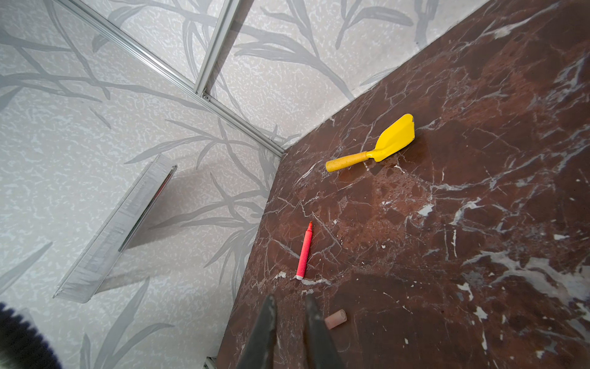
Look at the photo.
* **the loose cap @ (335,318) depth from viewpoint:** 321 millimeters.
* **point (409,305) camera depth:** 259 millimeters.
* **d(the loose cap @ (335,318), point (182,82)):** 823 millimeters.
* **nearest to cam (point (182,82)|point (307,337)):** Point (307,337).
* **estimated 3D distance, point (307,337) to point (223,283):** 705 millimeters.
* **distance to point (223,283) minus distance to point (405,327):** 439 millimeters.
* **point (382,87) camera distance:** 520 millimeters.
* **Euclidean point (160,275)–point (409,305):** 632 millimeters.
